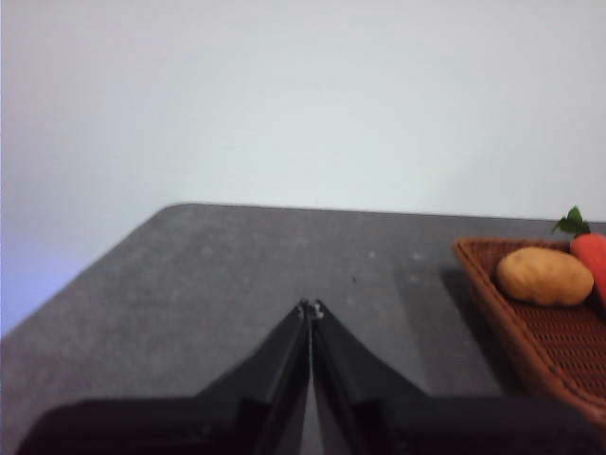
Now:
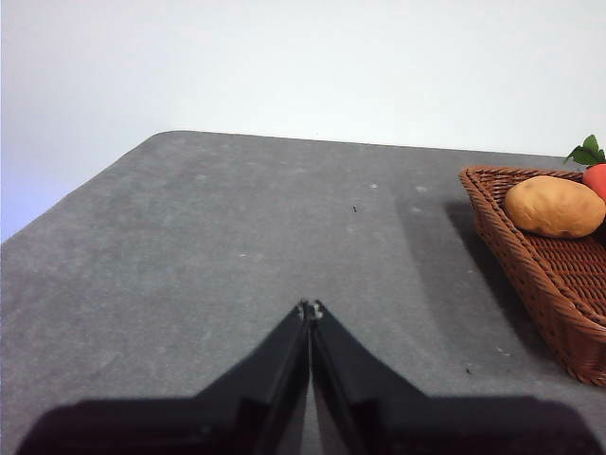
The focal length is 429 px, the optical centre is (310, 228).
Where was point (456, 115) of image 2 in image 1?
[448, 183]
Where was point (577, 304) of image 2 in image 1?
[565, 382]
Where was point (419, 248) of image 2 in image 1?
[417, 319]
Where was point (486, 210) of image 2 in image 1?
[478, 284]
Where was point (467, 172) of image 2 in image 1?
[459, 244]
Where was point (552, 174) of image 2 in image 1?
[540, 245]
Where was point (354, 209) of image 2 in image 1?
[354, 279]
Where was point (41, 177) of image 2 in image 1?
[52, 250]
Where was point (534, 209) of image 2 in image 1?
[525, 280]
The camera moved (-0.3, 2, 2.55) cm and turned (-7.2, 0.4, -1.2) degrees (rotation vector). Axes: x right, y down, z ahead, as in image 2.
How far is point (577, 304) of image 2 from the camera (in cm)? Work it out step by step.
In image 1: (565, 382)
Lens distortion: small
Corrected for the turn = (565, 382) rotated by (7.2, -0.4, 1.2) degrees = (549, 328)
Disparity in x = 549 − 577 = -28 px
Pixels from centre = 549 − 310 = 239 px
Depth = (focal length × move right − pixels from centre × move ahead) / disparity = (429 × (-0.3) − 239 × 2.55) / (-28) = (-128.7 − 609.45) / (-28) = -738.15 / (-28) = 26.4 cm
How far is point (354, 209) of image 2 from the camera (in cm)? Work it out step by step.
In image 1: (354, 279)
Lens distortion: small
Corrected for the turn = (354, 279) rotated by (7.2, -0.4, 1.2) degrees = (350, 226)
Disparity in y = 226 − 209 = 17 px
Pixels from centre = 226 − 228 = -2 px
Depth = (focal length × move down − pixels from centre × move ahead) / disparity = (429 × 2 − (-2) × 2.55) / 17 = (858 − (-5.1)) / 17 = 863.1 / 17 = 50.8 cm
